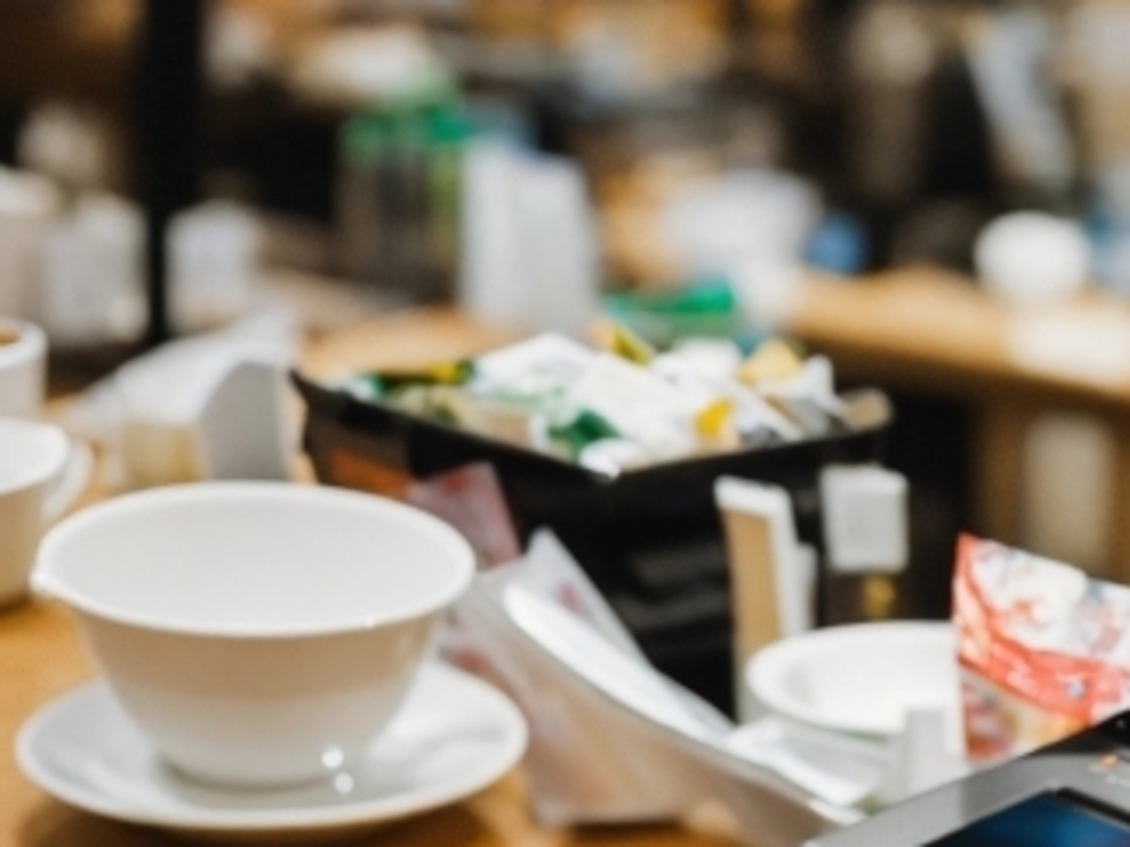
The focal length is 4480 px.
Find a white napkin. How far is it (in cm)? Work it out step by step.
Location: (627, 719)
Endpoints: (463, 600), (802, 841)
Span in the image = sqrt((802 - 463)^2 + (841 - 600)^2) = 416 px
Actual span ≈ 9.0 cm
Distance = focal length * actual span / span in the image = 4480 * 9.0 / 416 = 96.9 cm
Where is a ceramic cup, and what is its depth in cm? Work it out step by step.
Location: (257, 621)
Endpoints: (36, 589), (432, 631)
Span in the image = sqrt((432 - 36)^2 + (631 - 589)^2) = 398 px
Actual span ≈ 8.5 cm
Distance = focal length * actual span / span in the image = 4480 * 8.5 / 398 = 95.7 cm
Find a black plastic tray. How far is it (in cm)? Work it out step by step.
Location: (603, 516)
Endpoints: (309, 446), (813, 537)
Span in the image = sqrt((813 - 309)^2 + (537 - 446)^2) = 512 px
Actual span ≈ 11.5 cm
Distance = focal length * actual span / span in the image = 4480 * 11.5 / 512 = 100.6 cm
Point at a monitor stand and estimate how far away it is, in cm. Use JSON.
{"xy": [166, 47], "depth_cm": 138.0}
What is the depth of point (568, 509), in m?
0.996
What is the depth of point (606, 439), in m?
1.012
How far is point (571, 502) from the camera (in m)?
0.995
